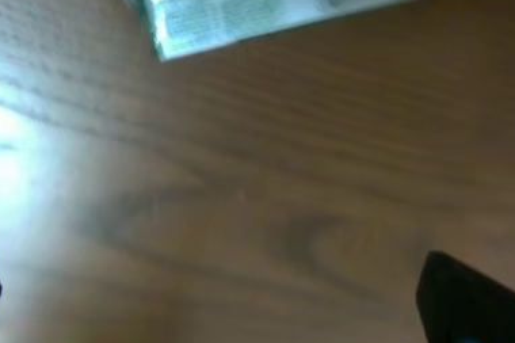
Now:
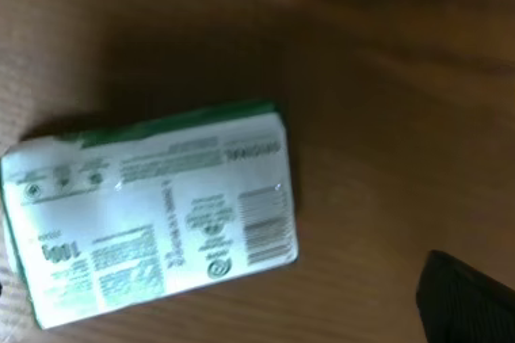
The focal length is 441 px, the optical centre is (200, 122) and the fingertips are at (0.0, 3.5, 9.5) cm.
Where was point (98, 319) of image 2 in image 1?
[208, 59]
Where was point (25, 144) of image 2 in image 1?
out of view
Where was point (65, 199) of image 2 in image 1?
out of view
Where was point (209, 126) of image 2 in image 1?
out of view
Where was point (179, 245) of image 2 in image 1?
out of view
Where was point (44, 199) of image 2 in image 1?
out of view
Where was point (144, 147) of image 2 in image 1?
out of view
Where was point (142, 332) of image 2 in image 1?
[242, 86]
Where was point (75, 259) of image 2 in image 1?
out of view
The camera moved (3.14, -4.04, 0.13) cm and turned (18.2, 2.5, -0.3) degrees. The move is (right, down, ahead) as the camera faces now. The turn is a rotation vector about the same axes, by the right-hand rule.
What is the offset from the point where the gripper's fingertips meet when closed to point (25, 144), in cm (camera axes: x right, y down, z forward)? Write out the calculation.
Same point in image 1: out of view, so can't triangulate
Depth ≈ 12.9 cm
Right of the camera = (x - centre x) × depth / focal length = (25 - 200) × 12.9 / 441 = -5.1 cm
Down from the camera = (y - centre y) × depth / focal length = (144 - 122) × 12.9 / 441 = 0.6 cm
Offset = (right, down, depth) - fingertips = (-5.1, 0.6, 12.9) - (0.0, 3.5, 9.5) = (-5.1, -2.9, 3.4) cm
Is that point where the fingertips would close? no
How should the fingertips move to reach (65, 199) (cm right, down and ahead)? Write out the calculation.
Same point in image 1: out of view, so can't triangulate
Depth ≈ 12.8 cm
Right of the camera = (x - centre x) × depth / focal length = (65 - 200) × 12.8 / 441 = -3.9 cm
Down from the camera = (y - centre y) × depth / focal length = (199 - 122) × 12.8 / 441 = 2.2 cm
Offset = (right, down, depth) - fingertips = (-3.9, 2.2, 12.8) - (0.0, 3.5, 9.5) = (-3.9, -1.3, 3.3) cm
Is that point where the fingertips would close? no
